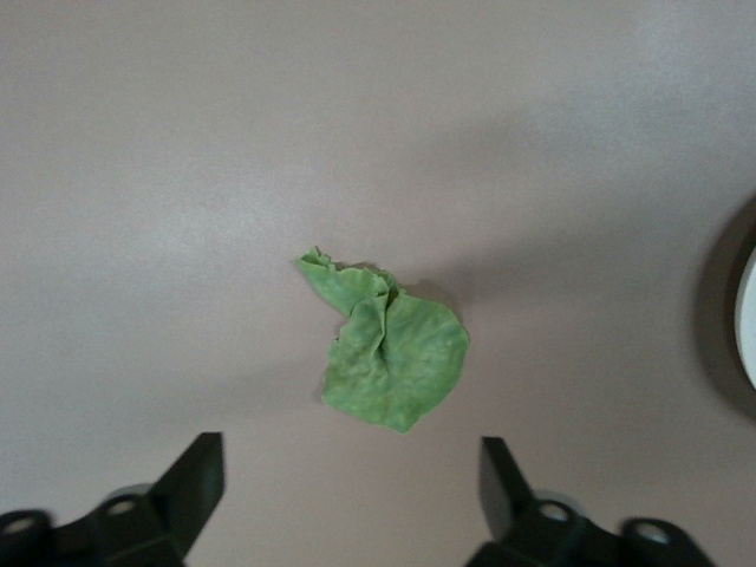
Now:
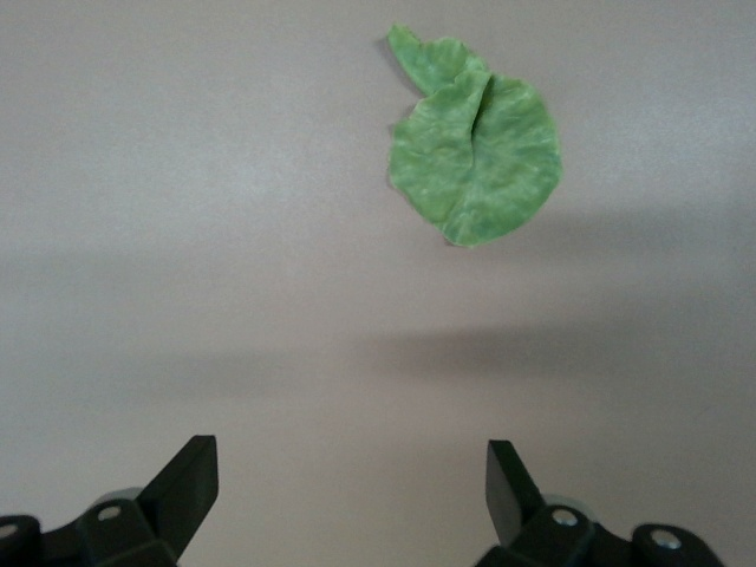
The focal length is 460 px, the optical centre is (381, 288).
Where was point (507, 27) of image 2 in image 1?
[400, 238]
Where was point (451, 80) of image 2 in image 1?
[359, 299]
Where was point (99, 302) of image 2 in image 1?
hidden
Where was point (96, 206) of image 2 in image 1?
[67, 462]
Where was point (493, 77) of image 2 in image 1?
[394, 290]
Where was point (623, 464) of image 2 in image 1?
out of view
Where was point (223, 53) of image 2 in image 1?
[147, 312]
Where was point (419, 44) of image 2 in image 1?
[326, 270]
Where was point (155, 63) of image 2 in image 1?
[87, 332]
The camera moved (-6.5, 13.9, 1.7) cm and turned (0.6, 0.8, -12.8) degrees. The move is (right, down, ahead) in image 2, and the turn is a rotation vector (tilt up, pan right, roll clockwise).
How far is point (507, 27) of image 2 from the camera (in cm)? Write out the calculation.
Same point in image 1: (400, 238)
Lens distortion: small
With the camera's turn undone = (400, 238) rotated by (-0.6, -0.8, 12.8) degrees = (404, 248)
Disparity in y = 248 − 27 = 221 px
Pixels from centre = 248 − 288 = -40 px
Depth = (focal length × move down − pixels from centre × move ahead) ÷ disparity = (460 × 13.9 − (-40) × 1.7) ÷ 221 = (6394 − (-68)) ÷ 221 = 6462 ÷ 221 = 29.2 cm
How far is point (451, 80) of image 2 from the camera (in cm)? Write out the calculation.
Same point in image 1: (359, 299)
Lens distortion: small
With the camera's turn undone = (359, 299) rotated by (-0.6, -0.8, 12.8) degrees = (350, 298)
Disparity in y = 298 − 80 = 218 px
Pixels from centre = 298 − 288 = 10 px
Depth = (focal length × move down − pixels from centre × move ahead) ÷ disparity = (460 × 13.9 − 10 × 1.7) ÷ 218 = (6394 − 17) ÷ 218 = 6377 ÷ 218 = 29.3 cm
